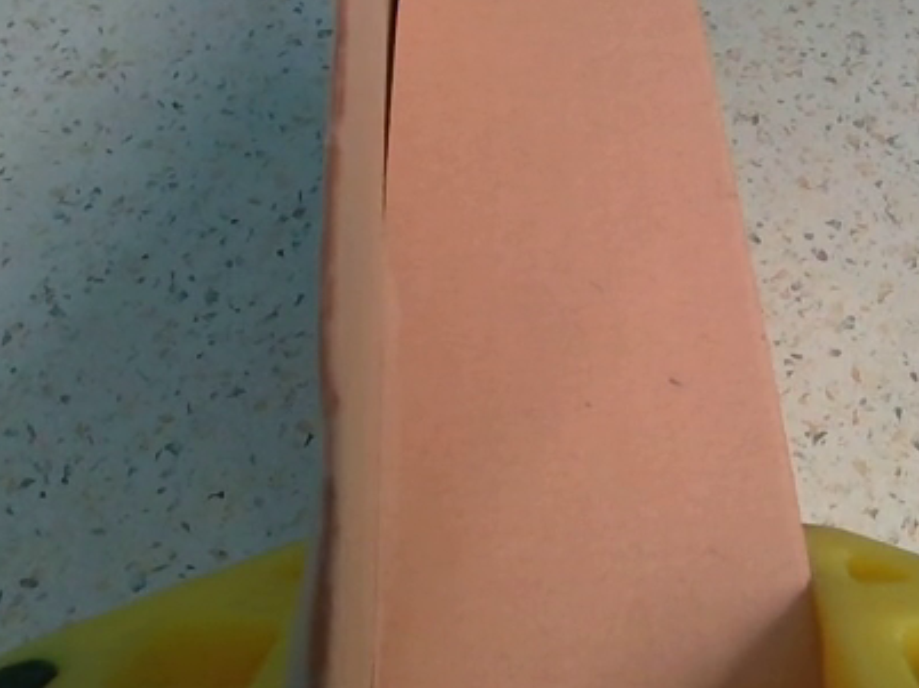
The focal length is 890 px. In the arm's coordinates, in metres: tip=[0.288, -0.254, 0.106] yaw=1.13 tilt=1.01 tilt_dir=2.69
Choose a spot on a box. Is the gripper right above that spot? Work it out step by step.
Box: at (558, 344)
Where the gripper would land: (590, 574)
Offset right in the picture ≈ -0.003 m
Offset up in the picture ≈ 0.018 m
Picture right, in the arm's axes = (cos(yaw), sin(yaw)) = (cos(1.13), sin(1.13)) = (0.427, 0.904)
Picture up, in the arm's axes = (-sin(yaw), cos(yaw)) = (-0.904, 0.427)
Move = offset right · picture right + offset up · picture up = -0.003 · (0.427, 0.904) + 0.018 · (-0.904, 0.427) = (-0.018, 0.005) m
Target = tip + move = (0.288, -0.254) + (-0.018, 0.005) = (0.270, -0.249) m
Length of the move = √((-0.018)² + 0.005²) = 0.019 m
Lined up (within 0.02 m)? 0.019 < 0.02, so yes
